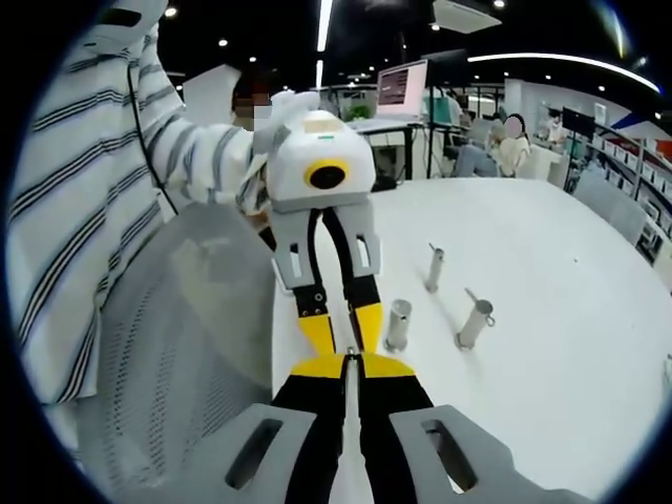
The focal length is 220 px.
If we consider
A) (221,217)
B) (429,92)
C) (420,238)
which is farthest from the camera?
(429,92)

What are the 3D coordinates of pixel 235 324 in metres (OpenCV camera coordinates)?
(-0.141, 0.085, 0.247)

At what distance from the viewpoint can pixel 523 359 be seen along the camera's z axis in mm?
180

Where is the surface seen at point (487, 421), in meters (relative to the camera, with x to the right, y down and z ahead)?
(0.136, 0.159, 0.139)

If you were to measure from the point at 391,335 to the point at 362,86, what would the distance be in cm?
590.8

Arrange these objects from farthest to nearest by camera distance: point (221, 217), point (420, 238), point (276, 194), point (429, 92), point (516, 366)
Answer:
point (429, 92) → point (420, 238) → point (221, 217) → point (516, 366) → point (276, 194)

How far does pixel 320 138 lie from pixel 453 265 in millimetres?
293

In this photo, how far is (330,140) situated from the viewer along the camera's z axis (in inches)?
4.47

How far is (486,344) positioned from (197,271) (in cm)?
35.8

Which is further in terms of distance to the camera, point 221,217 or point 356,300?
point 221,217

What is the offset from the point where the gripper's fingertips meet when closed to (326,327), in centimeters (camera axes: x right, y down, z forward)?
(-1.9, -1.4, 2.3)

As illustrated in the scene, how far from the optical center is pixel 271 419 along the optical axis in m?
0.05

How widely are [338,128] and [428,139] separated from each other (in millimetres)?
2083

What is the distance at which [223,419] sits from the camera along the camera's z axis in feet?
0.52

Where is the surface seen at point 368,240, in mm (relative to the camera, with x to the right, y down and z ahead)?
(16, -13, 171)

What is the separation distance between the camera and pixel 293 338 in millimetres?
247

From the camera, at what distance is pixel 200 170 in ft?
0.68

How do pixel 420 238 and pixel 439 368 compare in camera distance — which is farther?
pixel 420 238

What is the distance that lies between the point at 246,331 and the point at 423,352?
21.6 cm

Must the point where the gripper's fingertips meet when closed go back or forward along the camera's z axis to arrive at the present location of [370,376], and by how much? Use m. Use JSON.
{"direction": "back", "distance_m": 0.043}

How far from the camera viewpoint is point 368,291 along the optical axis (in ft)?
0.53

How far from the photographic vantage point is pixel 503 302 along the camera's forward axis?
0.828 feet

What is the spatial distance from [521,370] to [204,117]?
3.89 metres

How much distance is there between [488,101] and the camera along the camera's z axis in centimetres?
351.2

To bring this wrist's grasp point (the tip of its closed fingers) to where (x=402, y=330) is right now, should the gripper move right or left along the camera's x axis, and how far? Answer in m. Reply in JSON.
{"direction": "right", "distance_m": 0.049}

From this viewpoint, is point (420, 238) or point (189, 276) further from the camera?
point (420, 238)

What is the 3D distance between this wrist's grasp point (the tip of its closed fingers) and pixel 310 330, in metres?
0.04
